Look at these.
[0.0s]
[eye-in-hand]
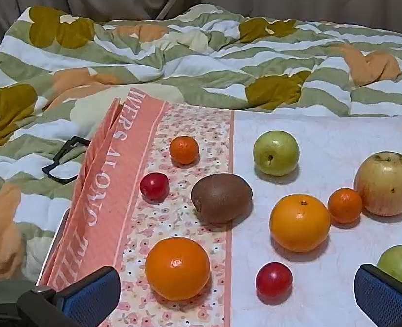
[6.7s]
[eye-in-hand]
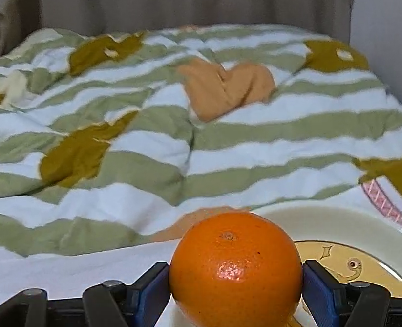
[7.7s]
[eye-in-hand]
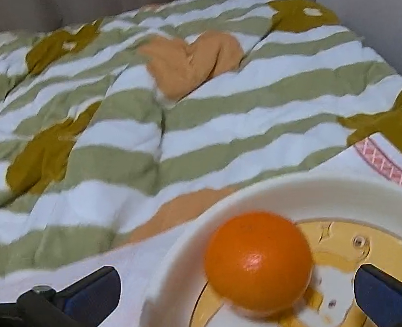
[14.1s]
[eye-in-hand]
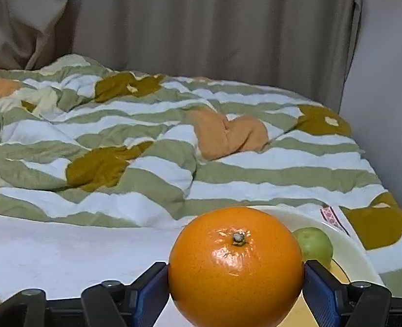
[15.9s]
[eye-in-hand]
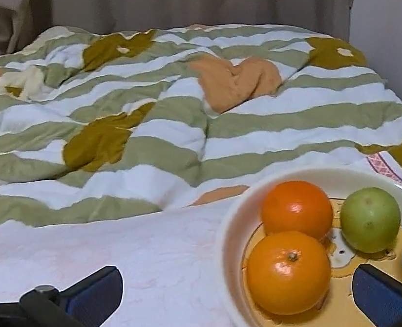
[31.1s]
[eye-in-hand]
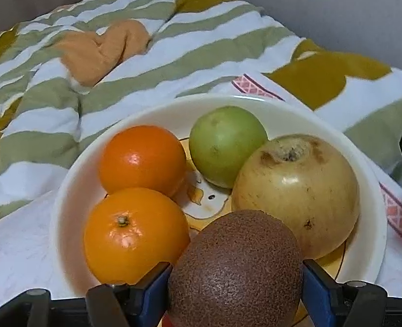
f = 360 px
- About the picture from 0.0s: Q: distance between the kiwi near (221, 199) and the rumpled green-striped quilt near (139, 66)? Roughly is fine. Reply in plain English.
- That's roughly 0.79 meters.
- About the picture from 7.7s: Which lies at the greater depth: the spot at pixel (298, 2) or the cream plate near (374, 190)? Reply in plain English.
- The spot at pixel (298, 2) is further away.
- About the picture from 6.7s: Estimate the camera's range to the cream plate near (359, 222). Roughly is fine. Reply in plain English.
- Depth: 0.26 meters.
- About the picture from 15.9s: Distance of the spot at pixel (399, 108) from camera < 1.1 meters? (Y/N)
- Y
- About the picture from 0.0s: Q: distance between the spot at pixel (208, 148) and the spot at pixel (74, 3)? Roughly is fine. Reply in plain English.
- 1.26 meters
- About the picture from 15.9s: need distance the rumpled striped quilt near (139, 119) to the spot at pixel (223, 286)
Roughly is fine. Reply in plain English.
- About 0.57 meters, straight-line.
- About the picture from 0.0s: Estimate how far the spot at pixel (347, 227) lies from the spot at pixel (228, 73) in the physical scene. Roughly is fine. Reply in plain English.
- Straight line: 0.71 meters.
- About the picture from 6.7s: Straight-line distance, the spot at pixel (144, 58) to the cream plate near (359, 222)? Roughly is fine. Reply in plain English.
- Around 0.81 meters.
